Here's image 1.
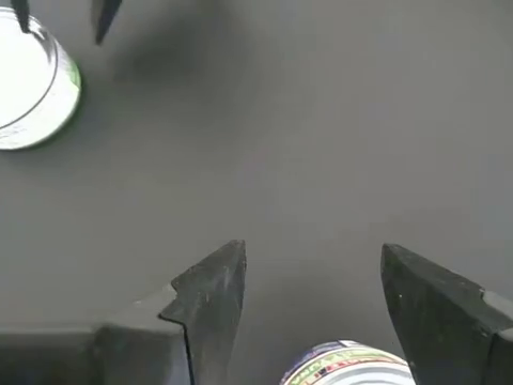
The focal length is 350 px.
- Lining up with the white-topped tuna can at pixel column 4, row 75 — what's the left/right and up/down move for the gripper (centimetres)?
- 17.9 cm left, 5.1 cm up
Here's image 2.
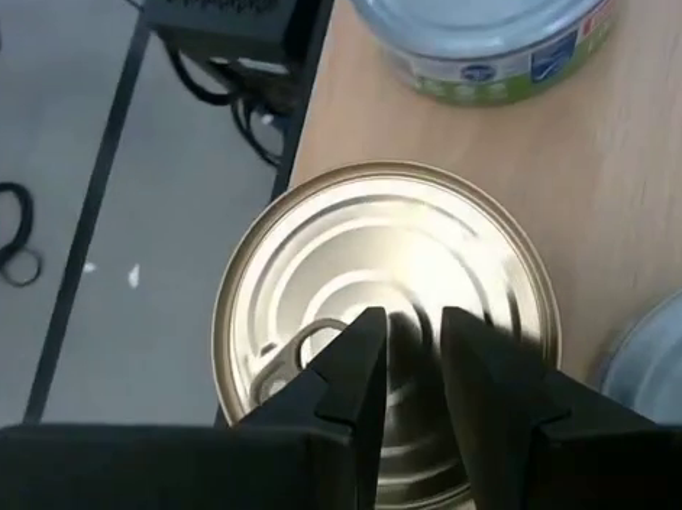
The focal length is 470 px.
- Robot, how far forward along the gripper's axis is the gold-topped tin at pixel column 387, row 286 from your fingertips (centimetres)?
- about 0.8 cm
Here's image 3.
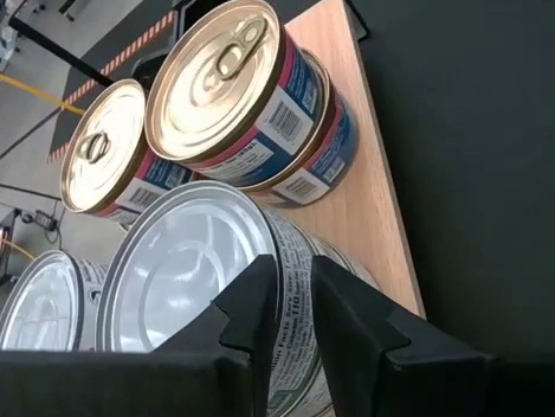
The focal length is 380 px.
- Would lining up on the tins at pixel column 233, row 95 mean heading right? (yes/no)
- no
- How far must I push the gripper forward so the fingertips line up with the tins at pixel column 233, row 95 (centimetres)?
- about 7.3 cm
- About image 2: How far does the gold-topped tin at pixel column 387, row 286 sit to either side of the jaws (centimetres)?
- 0.6 cm left
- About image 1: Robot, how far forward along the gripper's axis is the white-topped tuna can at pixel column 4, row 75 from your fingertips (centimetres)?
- about 12.2 cm
